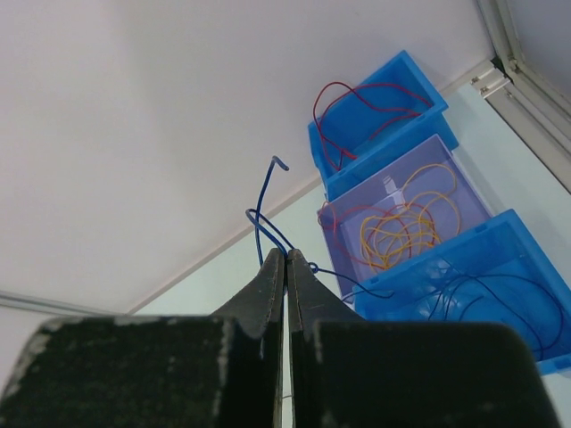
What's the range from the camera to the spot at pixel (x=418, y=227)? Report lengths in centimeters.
53.6 cm from the camera.
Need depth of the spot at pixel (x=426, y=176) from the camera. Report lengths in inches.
Depth: 21.9 in.
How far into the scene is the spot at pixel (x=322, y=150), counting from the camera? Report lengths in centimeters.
66.9 cm, roughly.
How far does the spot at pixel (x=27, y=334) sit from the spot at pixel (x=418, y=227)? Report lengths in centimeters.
Around 99.6 cm.
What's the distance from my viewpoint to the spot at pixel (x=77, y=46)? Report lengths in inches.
It's roughly 18.3 in from the lens.
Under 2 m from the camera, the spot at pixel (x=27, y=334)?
Yes
